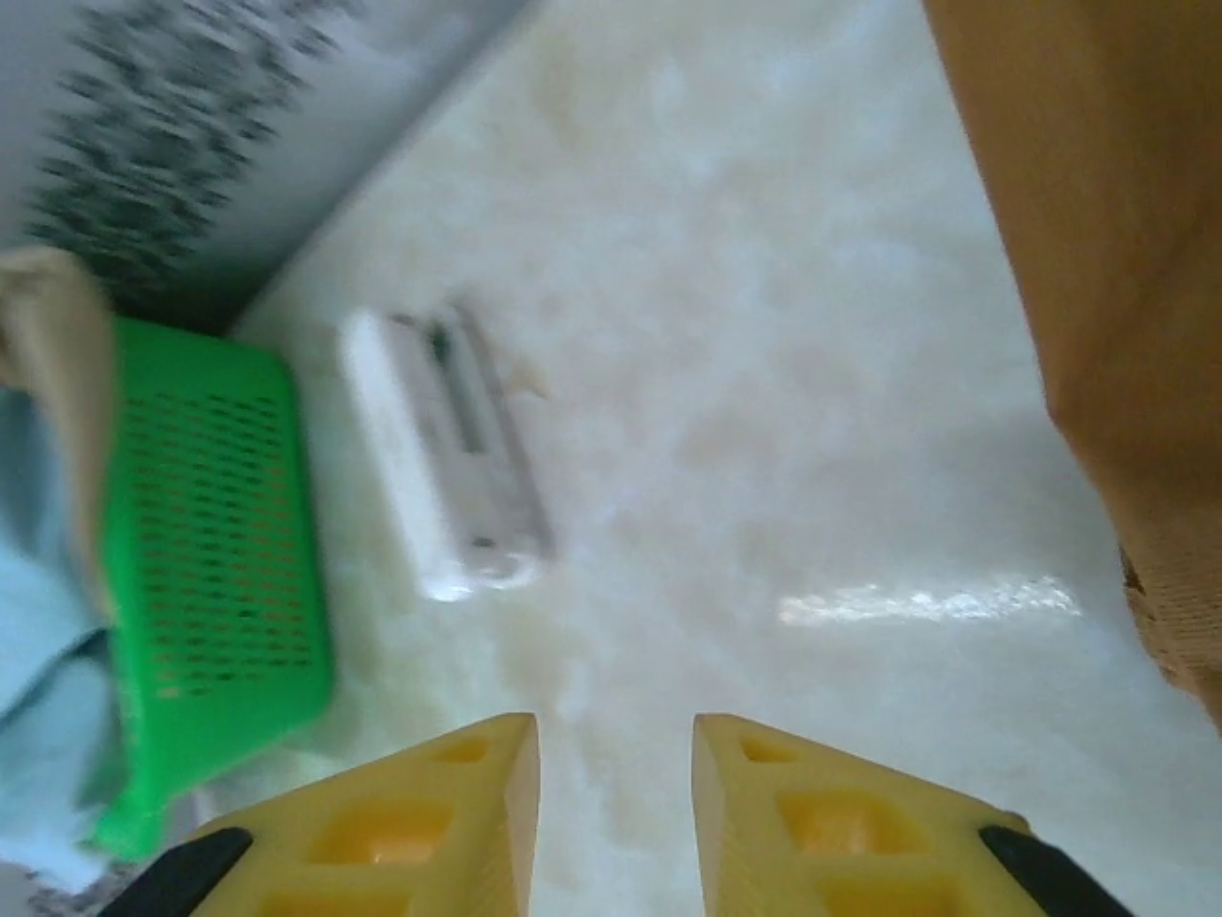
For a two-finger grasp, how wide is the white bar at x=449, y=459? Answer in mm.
about 48 mm
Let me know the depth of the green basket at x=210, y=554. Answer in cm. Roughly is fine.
about 33 cm
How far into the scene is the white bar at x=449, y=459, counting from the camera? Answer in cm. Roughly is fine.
about 24 cm
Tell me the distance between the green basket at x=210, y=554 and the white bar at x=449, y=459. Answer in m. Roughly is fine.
about 0.16 m
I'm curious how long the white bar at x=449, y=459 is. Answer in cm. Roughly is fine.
about 10 cm
